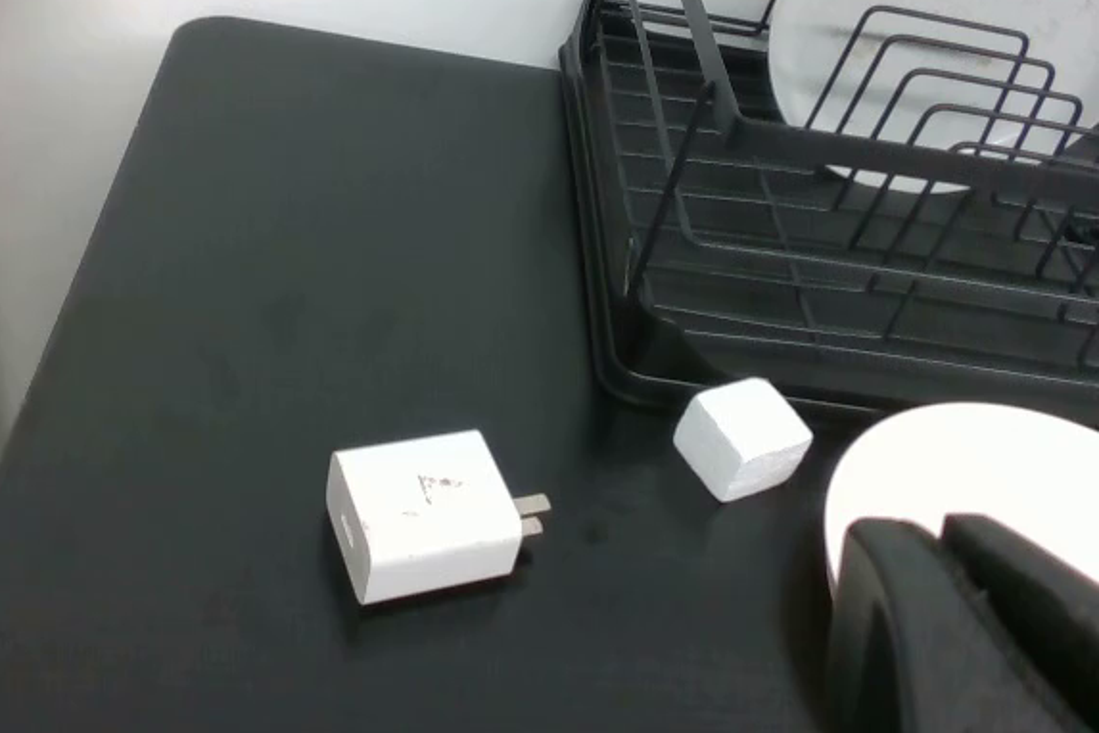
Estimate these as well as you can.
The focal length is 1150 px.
**need width of the white plug adapter at (428, 519)
A. 0.028 m B. 0.059 m**
B. 0.059 m

**How wide is the white cube at (743, 438), so I know how far to open the claw?
A. 0.043 m B. 0.023 m**
A. 0.043 m

**Can you estimate how far the white cube at (743, 438) is from the white plug adapter at (428, 519)?
A. 0.079 m B. 0.209 m C. 0.129 m**
C. 0.129 m

**Do you think the white plug adapter at (428, 519) or the white cube at (743, 438) is closer to the camera?
A. the white cube B. the white plug adapter**
B. the white plug adapter

